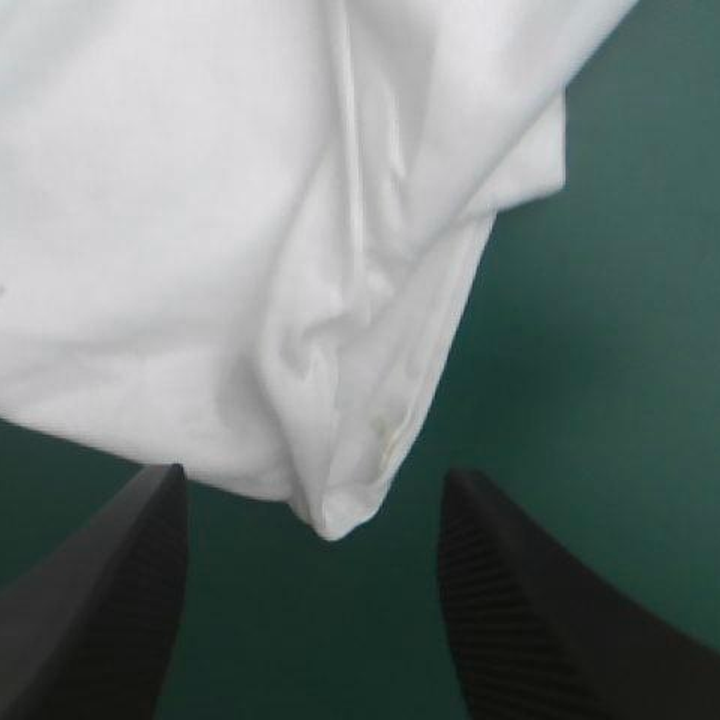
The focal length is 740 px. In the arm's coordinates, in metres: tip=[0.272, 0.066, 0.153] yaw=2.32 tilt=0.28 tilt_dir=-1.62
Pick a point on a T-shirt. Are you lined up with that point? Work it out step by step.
T-shirt: at (161, 231)
Going straight down, the gripper lands at: (361, 412)
Gap right in the image: about -0.053 m
Gap up in the image: about 0.043 m
Image right, in the arm's axes = (cos(yaw), sin(yaw)) = (cos(2.32), sin(2.32)) = (-0.681, 0.732)
Image up, in the arm's axes = (-sin(yaw), cos(yaw)) = (-0.732, -0.681)
Move = gap right * image right + gap up * image up = -0.053 * (-0.681, 0.732) + 0.043 * (-0.732, -0.681) = (0.005, -0.068) m
New position = tip + move = (0.272, 0.066) + (0.005, -0.068) = (0.277, -0.002) m
Length of the move = sqrt(0.005^2 + (-0.068)^2) = 0.068 m
Lined up (within 0.02 m)? 0.068 >= 0.02, so no
